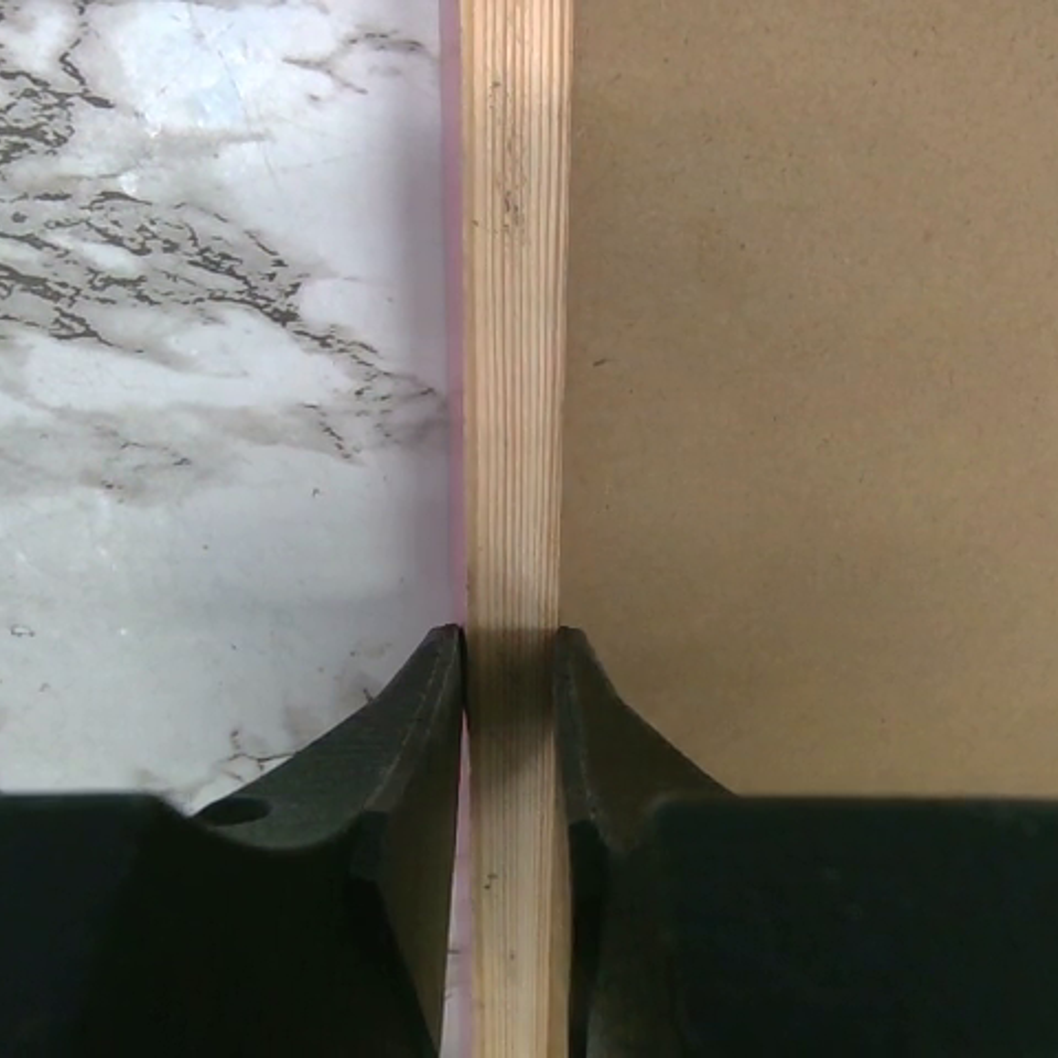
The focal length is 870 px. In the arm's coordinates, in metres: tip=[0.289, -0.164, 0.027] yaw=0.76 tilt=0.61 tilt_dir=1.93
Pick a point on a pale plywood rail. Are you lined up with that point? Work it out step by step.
Pale plywood rail: pixel (514, 42)
Where the gripper would land, going straight down: (510, 649)
Offset right in the image ≈ 0.002 m
Offset up in the image ≈ 0.093 m
Image right, in the arm's axes = (cos(yaw), sin(yaw)) = (cos(0.76), sin(0.76)) = (0.725, 0.689)
Image up, in the arm's axes = (-sin(yaw), cos(yaw)) = (-0.689, 0.725)
Move = offset right * image right + offset up * image up = 0.002 * (0.725, 0.689) + 0.093 * (-0.689, 0.725) = (-0.063, 0.069) m
Target = tip + move = (0.289, -0.164) + (-0.063, 0.069) = (0.226, -0.095) m
Distance to move = sqrt((-0.063)^2 + 0.069^2) = 0.093 m
Lined up (within 0.02 m)? 0.093 >= 0.02, so no
